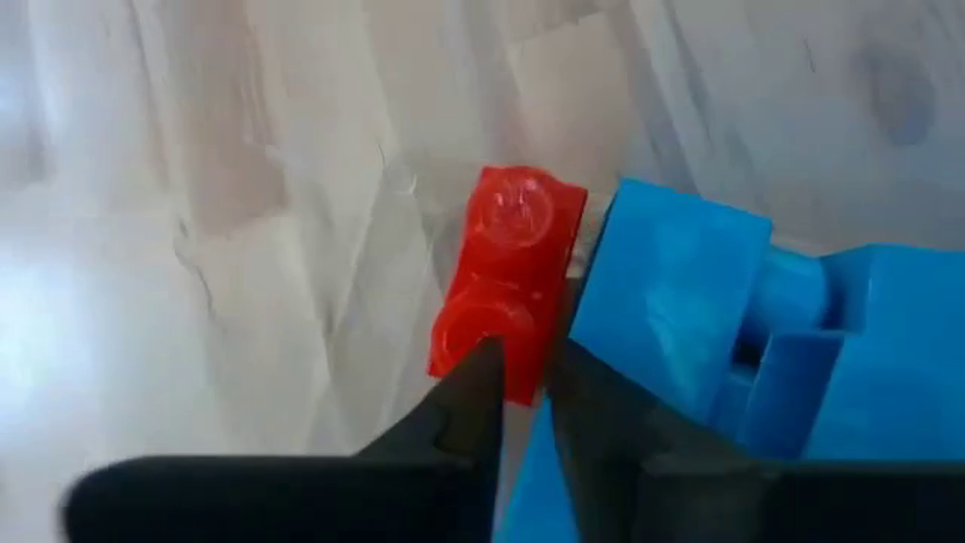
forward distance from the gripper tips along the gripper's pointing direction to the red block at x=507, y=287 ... 0.6 centimetres.
